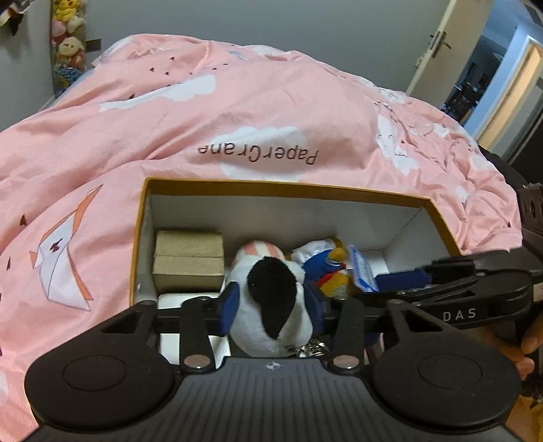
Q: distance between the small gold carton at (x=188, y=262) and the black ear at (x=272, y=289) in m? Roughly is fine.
Approximately 0.08 m.

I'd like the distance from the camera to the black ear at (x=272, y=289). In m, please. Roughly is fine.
Around 0.14 m.

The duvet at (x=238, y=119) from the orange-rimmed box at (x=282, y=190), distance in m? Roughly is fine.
Just about 0.20 m.

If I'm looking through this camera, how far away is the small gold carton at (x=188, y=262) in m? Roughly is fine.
I'd estimate 0.19 m.

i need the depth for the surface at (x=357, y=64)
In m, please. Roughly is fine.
It's 1.50 m away.

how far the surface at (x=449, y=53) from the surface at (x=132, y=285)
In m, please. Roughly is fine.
That's roughly 2.34 m.

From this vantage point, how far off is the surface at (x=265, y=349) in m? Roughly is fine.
Approximately 0.14 m.

